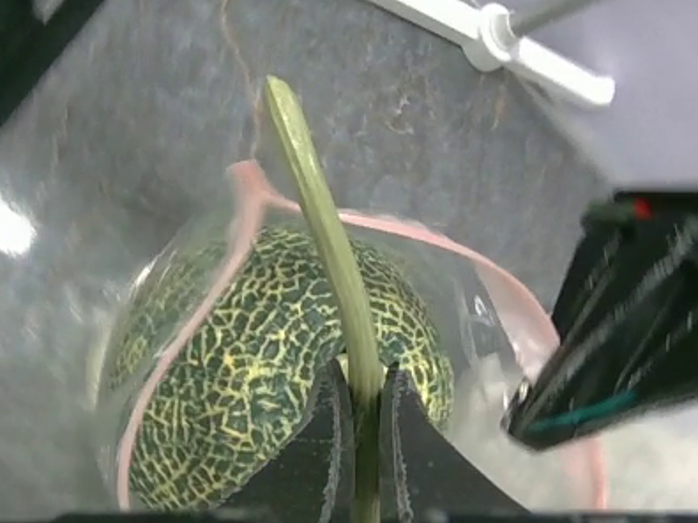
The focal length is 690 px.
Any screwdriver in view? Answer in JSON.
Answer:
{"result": false}
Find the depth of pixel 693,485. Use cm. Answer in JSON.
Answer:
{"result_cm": 41.2}
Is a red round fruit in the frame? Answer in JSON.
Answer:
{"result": false}
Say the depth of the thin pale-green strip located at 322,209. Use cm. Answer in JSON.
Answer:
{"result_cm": 12.1}
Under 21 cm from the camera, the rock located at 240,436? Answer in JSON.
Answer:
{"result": null}
